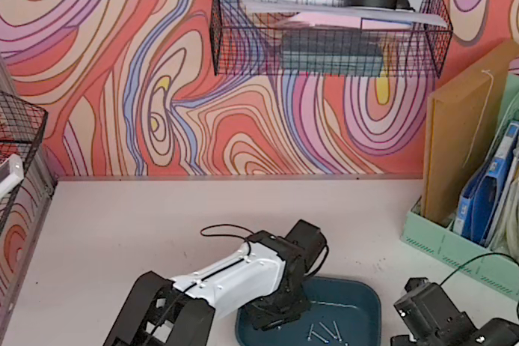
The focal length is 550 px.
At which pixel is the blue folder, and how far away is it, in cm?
(478, 205), 99.4 cm
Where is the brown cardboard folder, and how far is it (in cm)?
(459, 116), 88.6 cm
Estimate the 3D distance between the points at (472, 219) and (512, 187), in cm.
10.0
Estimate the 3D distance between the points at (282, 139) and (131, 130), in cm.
32.4
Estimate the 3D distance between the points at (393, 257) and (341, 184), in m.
0.23
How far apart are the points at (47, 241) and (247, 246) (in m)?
0.60
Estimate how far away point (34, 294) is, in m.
1.06
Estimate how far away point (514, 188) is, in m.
0.94
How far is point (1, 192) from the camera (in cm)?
75.5
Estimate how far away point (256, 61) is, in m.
1.05
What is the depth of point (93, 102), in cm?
111.4
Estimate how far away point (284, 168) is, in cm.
126.1
